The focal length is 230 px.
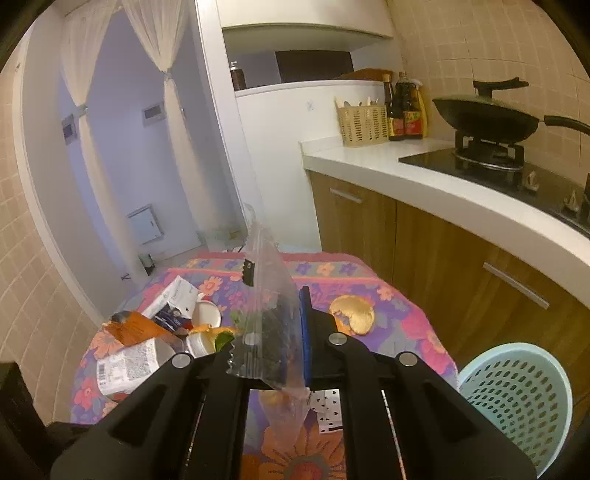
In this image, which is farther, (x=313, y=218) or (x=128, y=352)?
(x=313, y=218)

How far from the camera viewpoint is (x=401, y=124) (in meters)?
0.72

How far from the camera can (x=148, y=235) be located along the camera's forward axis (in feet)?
6.16

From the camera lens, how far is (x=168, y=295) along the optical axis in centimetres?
24.5

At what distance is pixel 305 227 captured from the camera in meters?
0.85

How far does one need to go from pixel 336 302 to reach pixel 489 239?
0.819 ft

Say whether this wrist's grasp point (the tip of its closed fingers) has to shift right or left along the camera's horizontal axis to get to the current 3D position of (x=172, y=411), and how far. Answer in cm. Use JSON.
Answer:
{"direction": "left", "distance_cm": 3.4}

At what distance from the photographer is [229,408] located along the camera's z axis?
0.05 m

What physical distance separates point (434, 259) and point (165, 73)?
114.0 centimetres

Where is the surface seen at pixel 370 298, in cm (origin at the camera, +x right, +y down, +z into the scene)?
(10.3, 8.0, 28.9)

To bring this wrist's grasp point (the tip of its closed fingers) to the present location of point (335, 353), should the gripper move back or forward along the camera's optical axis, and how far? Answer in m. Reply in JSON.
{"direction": "back", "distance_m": 0.052}

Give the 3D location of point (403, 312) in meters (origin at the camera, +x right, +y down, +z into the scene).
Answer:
(0.140, 0.093, 0.257)

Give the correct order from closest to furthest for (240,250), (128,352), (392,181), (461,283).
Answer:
1. (128,352)
2. (461,283)
3. (392,181)
4. (240,250)

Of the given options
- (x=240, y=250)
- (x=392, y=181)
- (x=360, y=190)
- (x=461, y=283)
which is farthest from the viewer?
(x=360, y=190)

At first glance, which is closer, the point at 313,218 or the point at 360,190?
the point at 360,190

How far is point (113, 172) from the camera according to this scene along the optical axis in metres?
1.53

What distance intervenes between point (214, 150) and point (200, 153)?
7.1cm

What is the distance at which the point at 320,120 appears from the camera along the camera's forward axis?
702 mm

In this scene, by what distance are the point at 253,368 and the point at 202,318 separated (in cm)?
25.8

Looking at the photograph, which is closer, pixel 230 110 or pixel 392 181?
pixel 392 181

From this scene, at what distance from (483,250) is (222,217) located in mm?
1020

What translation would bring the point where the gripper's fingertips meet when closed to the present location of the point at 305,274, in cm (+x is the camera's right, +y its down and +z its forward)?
(1.7, 1.9, 23.8)

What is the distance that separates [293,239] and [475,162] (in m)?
0.66

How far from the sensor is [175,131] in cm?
78.3

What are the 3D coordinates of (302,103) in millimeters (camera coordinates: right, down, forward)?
(26, -450, 653)

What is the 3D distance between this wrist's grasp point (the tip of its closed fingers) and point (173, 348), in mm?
210

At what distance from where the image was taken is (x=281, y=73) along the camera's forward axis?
5.505ft
